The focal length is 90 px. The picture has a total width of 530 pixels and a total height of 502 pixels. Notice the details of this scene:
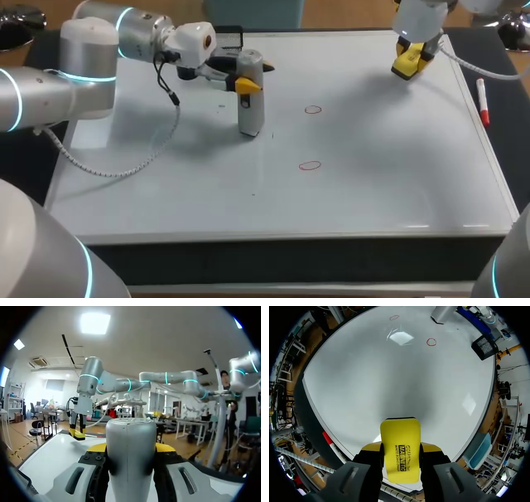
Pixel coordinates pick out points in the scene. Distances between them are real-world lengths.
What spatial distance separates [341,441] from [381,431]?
0.145 metres

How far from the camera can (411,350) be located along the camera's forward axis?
0.168 m

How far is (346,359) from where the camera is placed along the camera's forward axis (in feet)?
0.521

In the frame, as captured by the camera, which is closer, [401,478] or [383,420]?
[401,478]

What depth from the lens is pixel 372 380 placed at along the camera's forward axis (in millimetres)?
162

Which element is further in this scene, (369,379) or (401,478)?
(369,379)

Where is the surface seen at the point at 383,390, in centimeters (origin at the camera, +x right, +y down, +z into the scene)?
(-3.6, -3.0, 16.3)

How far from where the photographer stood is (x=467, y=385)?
17.6 cm

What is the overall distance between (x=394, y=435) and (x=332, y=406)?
0.171 metres

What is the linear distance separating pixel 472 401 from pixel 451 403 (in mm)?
82

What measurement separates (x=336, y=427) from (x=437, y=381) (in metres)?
0.252

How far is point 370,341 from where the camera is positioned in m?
0.163

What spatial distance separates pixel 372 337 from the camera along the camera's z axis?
6.42 inches

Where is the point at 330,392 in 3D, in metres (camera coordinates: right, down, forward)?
(-0.173, -0.032, 0.156)

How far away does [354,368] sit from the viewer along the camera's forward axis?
0.160m

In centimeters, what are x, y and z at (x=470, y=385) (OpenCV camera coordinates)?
(19.1, -5.7, 17.6)

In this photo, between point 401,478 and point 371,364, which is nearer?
point 401,478

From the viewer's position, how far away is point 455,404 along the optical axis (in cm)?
17.2

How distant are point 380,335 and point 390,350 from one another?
0.219 ft

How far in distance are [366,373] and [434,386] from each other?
147mm

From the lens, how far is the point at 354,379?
6.29 inches
